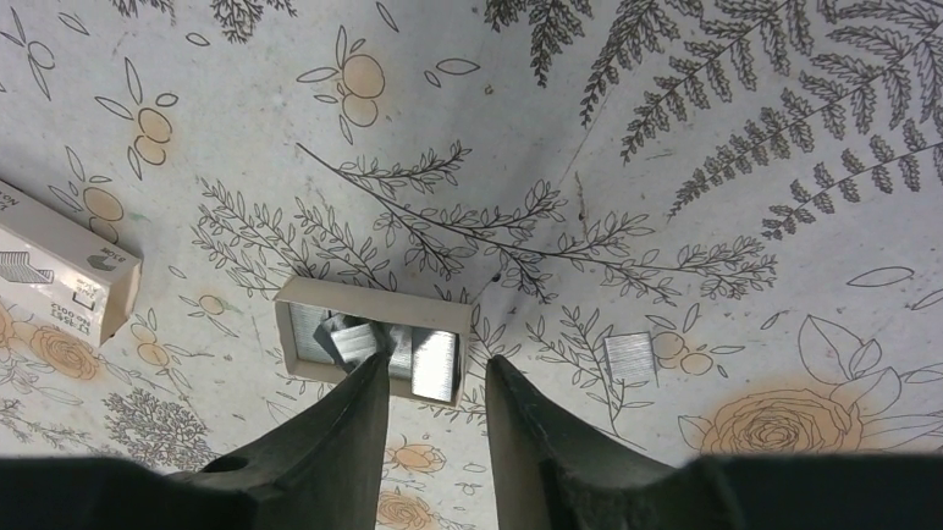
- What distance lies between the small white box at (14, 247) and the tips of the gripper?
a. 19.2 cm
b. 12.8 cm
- b
